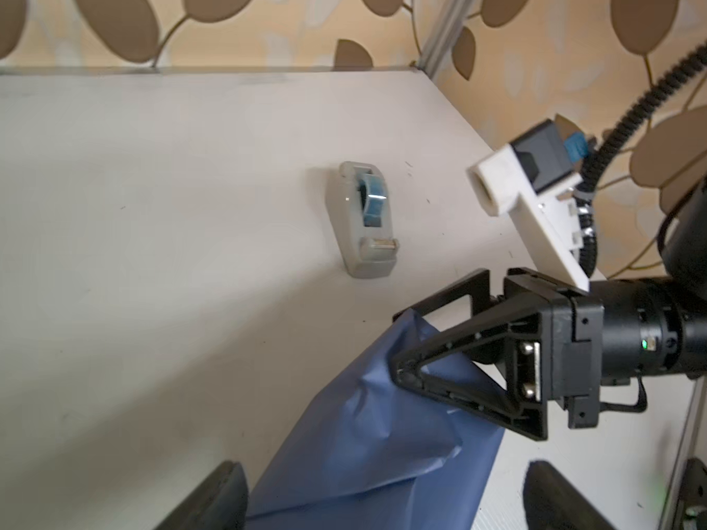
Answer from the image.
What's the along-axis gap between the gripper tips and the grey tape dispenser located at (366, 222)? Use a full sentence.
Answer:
Projected onto the approach axis, the distance from the fingertips to the grey tape dispenser located at (366, 222) comes to 12 inches.
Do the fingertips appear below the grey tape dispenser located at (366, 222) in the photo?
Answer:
Yep.
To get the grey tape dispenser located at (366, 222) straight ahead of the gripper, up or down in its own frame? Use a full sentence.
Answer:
To aim directly at the grey tape dispenser located at (366, 222), the end effector must shift, in its own frame, down.
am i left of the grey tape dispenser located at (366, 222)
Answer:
nope
